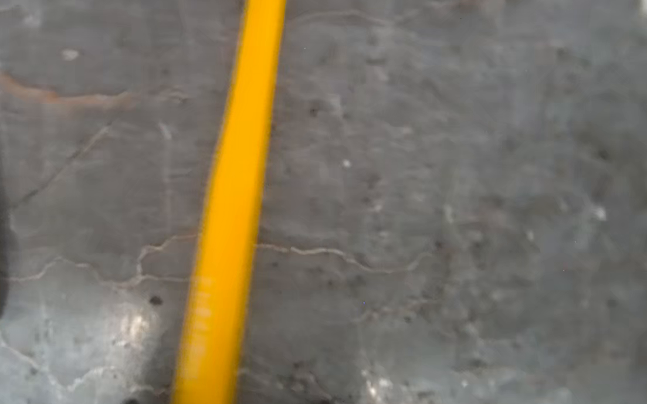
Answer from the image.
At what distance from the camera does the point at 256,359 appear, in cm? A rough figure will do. Approximately 9 cm
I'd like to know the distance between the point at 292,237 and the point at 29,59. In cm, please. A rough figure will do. Approximately 7 cm
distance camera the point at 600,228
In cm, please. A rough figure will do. Approximately 11 cm
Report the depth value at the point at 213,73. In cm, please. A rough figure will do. Approximately 9 cm
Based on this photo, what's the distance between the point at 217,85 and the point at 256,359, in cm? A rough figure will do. Approximately 6 cm
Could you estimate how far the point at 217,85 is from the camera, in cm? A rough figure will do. Approximately 9 cm
